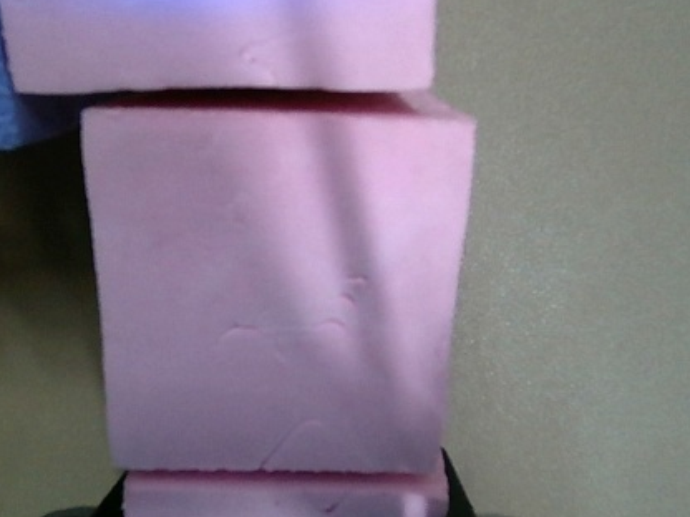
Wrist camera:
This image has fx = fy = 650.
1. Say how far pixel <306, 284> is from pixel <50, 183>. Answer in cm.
8.6 cm
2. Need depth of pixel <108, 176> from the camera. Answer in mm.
97 mm
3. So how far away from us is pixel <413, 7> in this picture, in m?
0.090 m
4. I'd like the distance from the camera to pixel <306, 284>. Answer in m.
0.104 m
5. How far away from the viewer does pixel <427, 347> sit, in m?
0.108 m
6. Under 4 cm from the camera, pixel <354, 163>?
no
